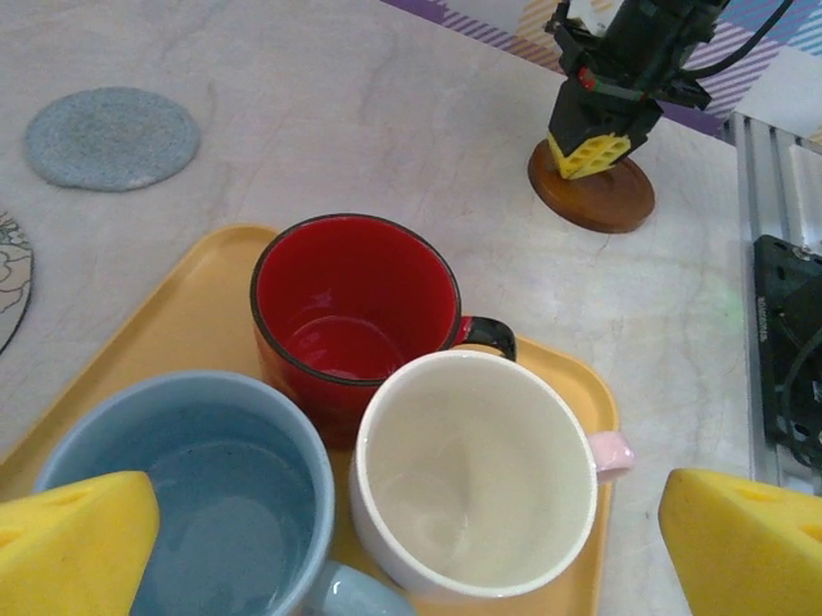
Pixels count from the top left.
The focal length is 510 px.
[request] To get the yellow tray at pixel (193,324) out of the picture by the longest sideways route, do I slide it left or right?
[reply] right
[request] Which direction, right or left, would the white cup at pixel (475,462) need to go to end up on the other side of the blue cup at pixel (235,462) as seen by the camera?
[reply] left
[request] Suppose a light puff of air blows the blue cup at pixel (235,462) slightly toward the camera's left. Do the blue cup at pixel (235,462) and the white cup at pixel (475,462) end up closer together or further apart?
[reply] further apart
